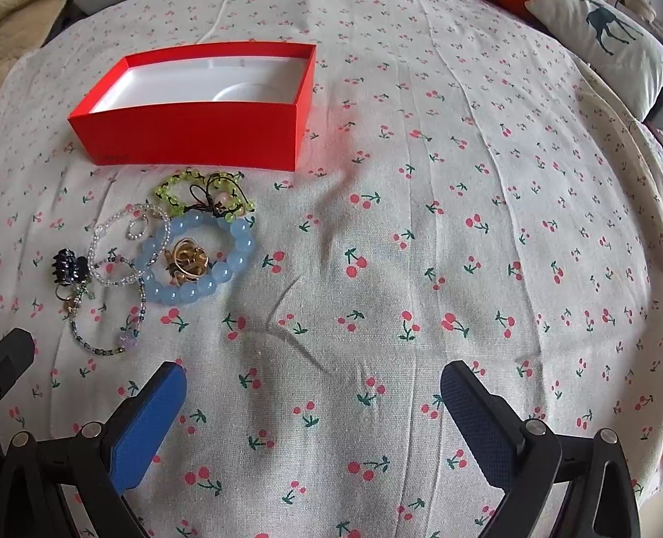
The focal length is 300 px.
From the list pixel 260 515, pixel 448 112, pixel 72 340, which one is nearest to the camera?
pixel 260 515

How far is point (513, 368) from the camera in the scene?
144 millimetres

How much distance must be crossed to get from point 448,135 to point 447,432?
0.22 m

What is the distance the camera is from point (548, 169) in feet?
0.73

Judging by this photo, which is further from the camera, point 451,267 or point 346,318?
point 451,267

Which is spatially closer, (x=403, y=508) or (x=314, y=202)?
(x=403, y=508)

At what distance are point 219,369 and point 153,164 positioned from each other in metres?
0.16

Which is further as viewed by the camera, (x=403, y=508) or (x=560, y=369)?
(x=560, y=369)

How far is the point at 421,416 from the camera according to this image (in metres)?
0.13

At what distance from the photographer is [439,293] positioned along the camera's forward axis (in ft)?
0.54

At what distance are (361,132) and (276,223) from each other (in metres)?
0.10

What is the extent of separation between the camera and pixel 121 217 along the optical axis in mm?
172

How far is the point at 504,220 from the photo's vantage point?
19.1 centimetres

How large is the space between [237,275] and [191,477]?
0.364ft

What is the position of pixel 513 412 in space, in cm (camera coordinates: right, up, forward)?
(5.3, -4.1, 6.8)

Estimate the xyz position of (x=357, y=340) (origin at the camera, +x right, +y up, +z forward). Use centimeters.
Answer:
(1.3, -3.5, 14.4)

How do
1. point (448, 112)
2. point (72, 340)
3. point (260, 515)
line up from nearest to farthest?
point (260, 515) < point (72, 340) < point (448, 112)

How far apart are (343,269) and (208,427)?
0.11 meters

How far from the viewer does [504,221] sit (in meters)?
0.19

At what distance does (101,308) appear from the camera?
0.473ft

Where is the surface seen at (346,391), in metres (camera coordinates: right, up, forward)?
(0.008, -0.057, 0.132)

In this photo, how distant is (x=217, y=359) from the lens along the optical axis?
139 mm
